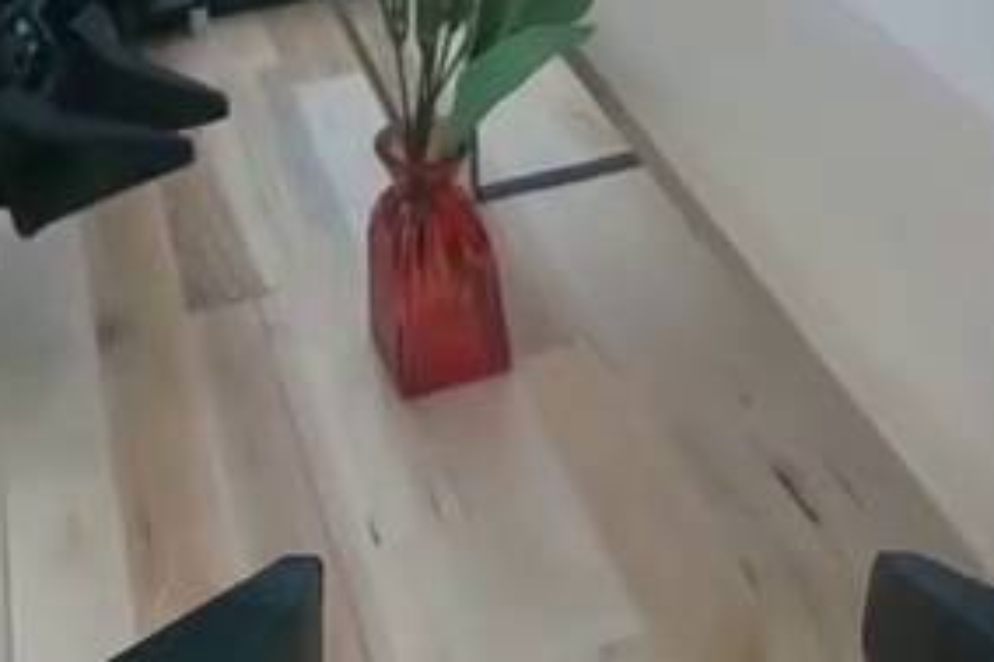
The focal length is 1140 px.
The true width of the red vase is 2 in.
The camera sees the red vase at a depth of 18 in.
